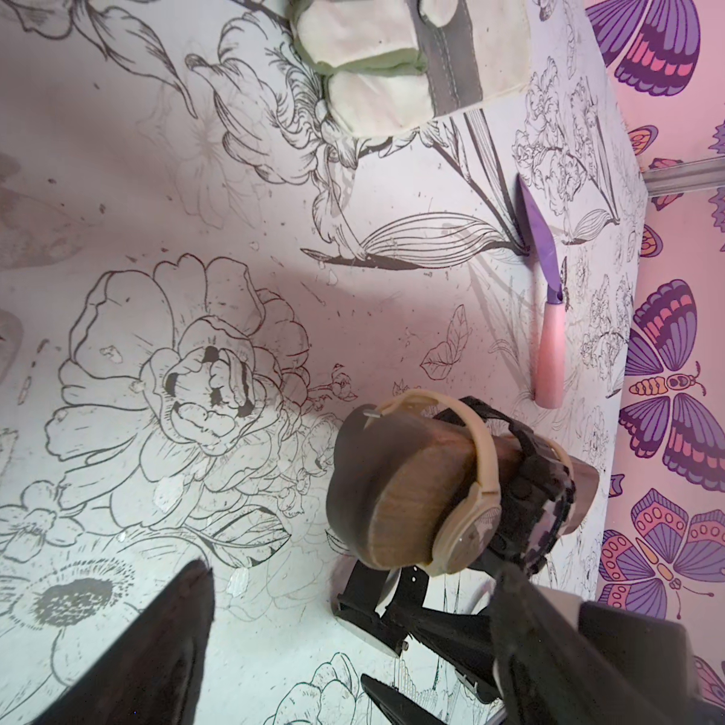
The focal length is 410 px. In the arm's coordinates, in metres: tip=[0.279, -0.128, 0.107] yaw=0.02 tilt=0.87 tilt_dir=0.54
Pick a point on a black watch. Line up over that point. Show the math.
Black watch: pixel (538, 502)
Going straight down, the gripper lands at: (178, 476)
Offset right in the picture: about 0.106 m
Offset up in the picture: about -0.013 m
Picture right, in the arm's axes = (cos(yaw), sin(yaw)) = (cos(0.02), sin(0.02)) = (1.000, 0.020)
Picture up, in the arm's axes = (-sin(yaw), cos(yaw)) = (-0.020, 1.000)
Move = offset right * picture right + offset up * picture up = 0.106 * (1.000, 0.020) + (-0.013) * (-0.020, 1.000) = (0.106, -0.011) m
New position = tip + move = (0.279, -0.128) + (0.106, -0.011) = (0.385, -0.139) m
Length of the move = sqrt(0.106^2 + (-0.011)^2) = 0.107 m
Lined up to begin with (within 0.02 m)? 0.107 >= 0.02, so no
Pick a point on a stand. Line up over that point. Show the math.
Stand: pixel (396, 496)
Going straight down, the gripper lands at: (178, 476)
Offset right in the picture: about 0.031 m
Offset up in the picture: about 0.007 m (as if seen from straight overhead; perspective puts the point's pixel below the landing spot)
Picture right, in the arm's axes = (cos(yaw), sin(yaw)) = (cos(0.02), sin(0.02)) = (1.000, 0.020)
Picture up, in the arm's axes = (-sin(yaw), cos(yaw)) = (-0.020, 1.000)
Move = offset right * picture right + offset up * picture up = 0.031 * (1.000, 0.020) + 0.007 * (-0.020, 1.000) = (0.031, 0.008) m
New position = tip + move = (0.279, -0.128) + (0.031, 0.008) = (0.310, -0.120) m
Length of the move = sqrt(0.031^2 + 0.008^2) = 0.032 m
Lined up to begin with (within 0.02 m)? 0.032 >= 0.02, so no
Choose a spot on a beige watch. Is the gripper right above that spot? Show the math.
Beige watch: pixel (475, 496)
Going straight down, the gripper lands at: (178, 476)
Offset right in the picture: about 0.064 m
Offset up in the picture: about 0.000 m
Picture right, in the arm's axes = (cos(yaw), sin(yaw)) = (cos(0.02), sin(0.02)) = (1.000, 0.020)
Picture up, in the arm's axes = (-sin(yaw), cos(yaw)) = (-0.020, 1.000)
Move = offset right * picture right + offset up * picture up = 0.064 * (1.000, 0.020) + 0.000 * (-0.020, 1.000) = (0.064, 0.001) m
New position = tip + move = (0.279, -0.128) + (0.064, 0.001) = (0.343, -0.127) m
Length of the move = sqrt(0.064^2 + 0.001^2) = 0.064 m
Lined up (within 0.02 m)? 0.064 >= 0.02, so no
